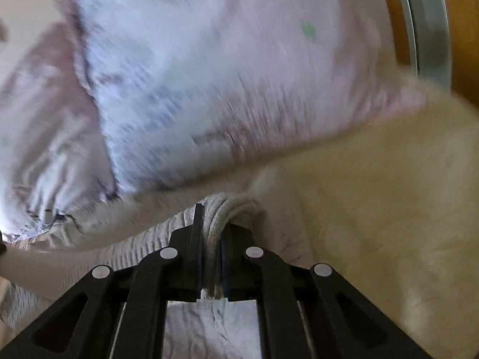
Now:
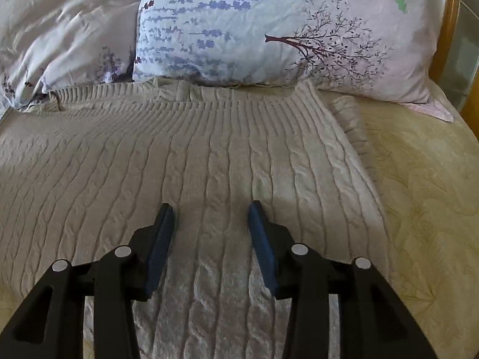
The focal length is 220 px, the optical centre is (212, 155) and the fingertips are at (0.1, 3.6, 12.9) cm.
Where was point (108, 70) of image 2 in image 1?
[101, 192]
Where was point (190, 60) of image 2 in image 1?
[150, 177]
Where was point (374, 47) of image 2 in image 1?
[293, 95]
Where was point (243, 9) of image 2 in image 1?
[169, 124]
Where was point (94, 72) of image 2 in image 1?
[91, 195]
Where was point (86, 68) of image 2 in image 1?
[85, 193]
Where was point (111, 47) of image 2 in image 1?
[96, 174]
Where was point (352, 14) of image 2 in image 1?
[257, 78]
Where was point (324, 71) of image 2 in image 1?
[255, 143]
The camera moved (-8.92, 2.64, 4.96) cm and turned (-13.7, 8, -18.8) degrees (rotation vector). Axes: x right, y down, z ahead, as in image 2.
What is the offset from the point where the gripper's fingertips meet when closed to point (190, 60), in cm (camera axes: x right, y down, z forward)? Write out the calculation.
Match in image 1: (150, 177)
Lens distortion: small
Corrected for the turn = (150, 177) rotated by (13.7, -8, 18.8) degrees = (119, 97)
Disparity in x = 119 − 190 = -71 px
Pixels from centre = 119 − 212 = -93 px
Depth = (focal length × move right − pixels from centre × move ahead) / disparity = (220 × (-8.92) − (-93) × 4.96) / (-71) = (-1962.4 − (-461.28)) / (-71) = -1501.12 / (-71) = 21.1 cm
Right of the camera ≈ -2.2 cm
Down from the camera ≈ -9.8 cm
Offset = (right, down, depth) − fingertips = (-2.2, -9.8, 21.1) − (0.1, 3.6, 12.9) = (-2.3, -13.4, 8.2) cm
Between the fingers? no
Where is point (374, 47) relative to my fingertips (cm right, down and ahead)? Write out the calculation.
Match in image 1: (293, 95)
Lens distortion: too large to triangulate
Depth ≈ 16.2 cm
Right of the camera ≈ 16.9 cm
Down from the camera ≈ -11.2 cm
Offset = (right, down, depth) − fingertips = (16.9, -11.2, 16.2) − (0.1, 3.6, 12.9) = (16.8, -14.8, 3.3) cm
Between the fingers? no
